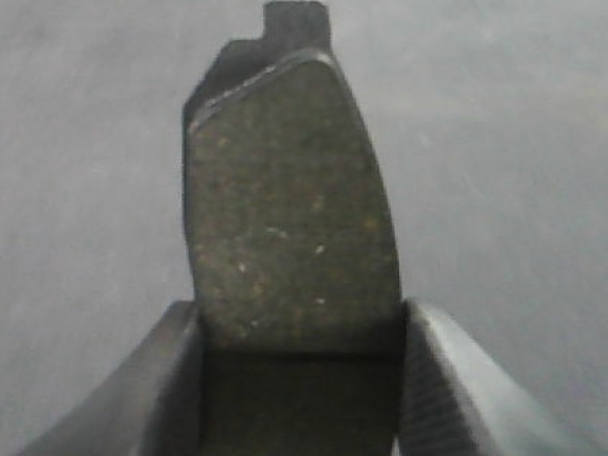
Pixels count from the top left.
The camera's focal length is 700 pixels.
Which is nearer in depth, the spot at (527, 288) or the spot at (66, 206)? Tell me briefly. Going with the spot at (527, 288).
Tell me the distance from the viewpoint to the spot at (10, 408). I need it in centimeters. A rough figure will do. Answer in a sentence. It's about 37cm away.
Please tell me the depth of the spot at (301, 256) as seen from the camera. I need it in centimeters. A rough figure will do. Tell me briefly. Estimated at 11cm.
Tell me how far into the scene the spot at (63, 373) sits, measured from the camera. I need it in centimeters. A rough figure will do. Tell me briefly. About 38cm from the camera.
What distance separates the spot at (158, 155) from the spot at (66, 206)? I need it in centimeters. A rough figure will do. Tell me briefly. Best guess: 7cm.
